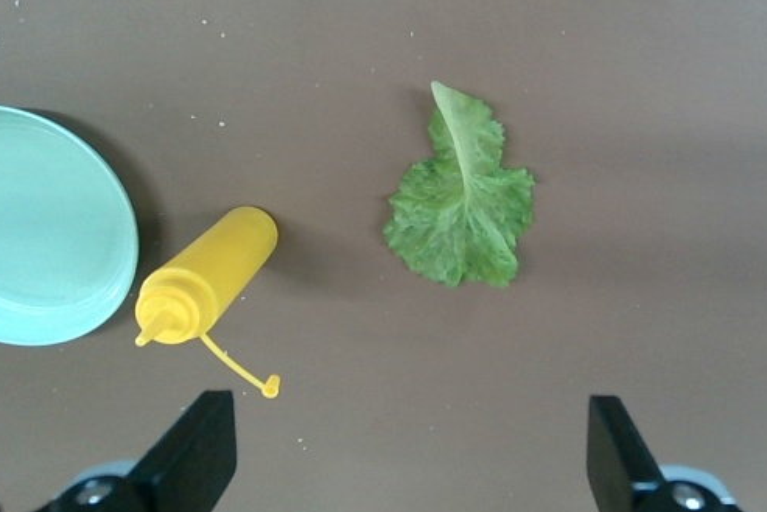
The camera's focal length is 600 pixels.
If you slide a sheet of paper down over the printed photo from its top edge, which of the yellow squeeze bottle at [184, 296] or the green lettuce leaf at [461, 206] gets hidden first? the green lettuce leaf
Suppose the image were accidentally flipped horizontally. Would the yellow squeeze bottle at [184, 296] then show up to the right or left of the green lettuce leaf at [461, 206]? right
If someone pokes the left side of the yellow squeeze bottle at [184, 296] from the camera's perspective, does it slide farther or closer with respect to the green lettuce leaf at [461, 206]? closer
